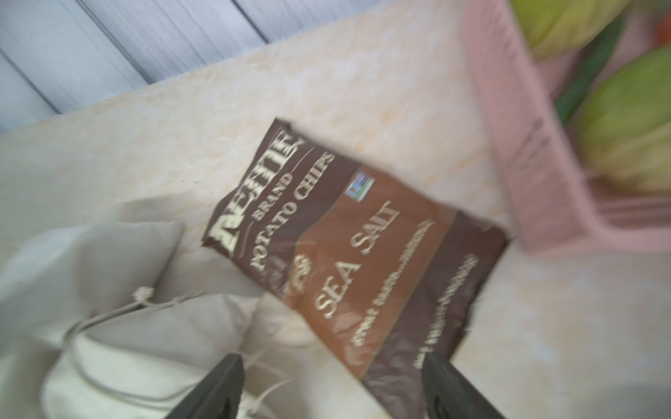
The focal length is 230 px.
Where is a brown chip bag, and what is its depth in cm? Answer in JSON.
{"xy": [371, 258], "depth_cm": 19.1}
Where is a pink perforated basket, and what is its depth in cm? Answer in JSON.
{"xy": [574, 215], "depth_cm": 13.7}
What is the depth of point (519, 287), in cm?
18.9
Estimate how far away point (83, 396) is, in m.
0.149
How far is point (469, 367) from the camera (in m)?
0.183
